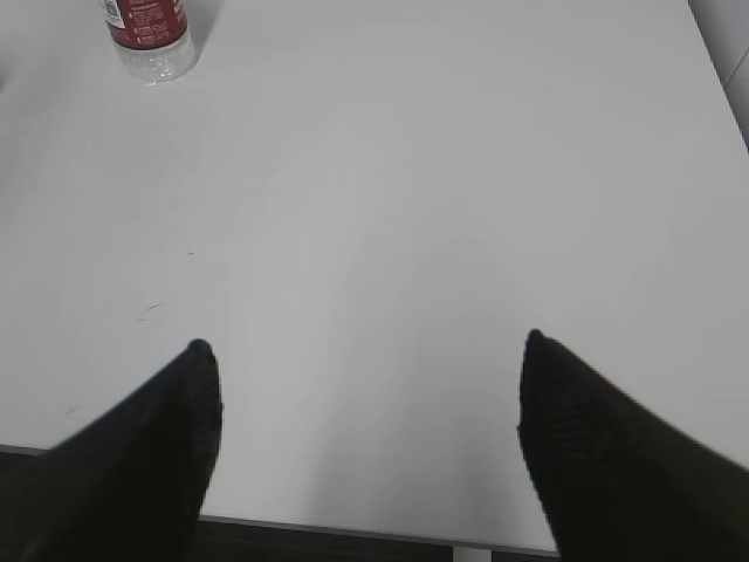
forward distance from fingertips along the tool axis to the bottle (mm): 409
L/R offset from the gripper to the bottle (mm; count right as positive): -172
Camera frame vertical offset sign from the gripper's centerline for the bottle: up
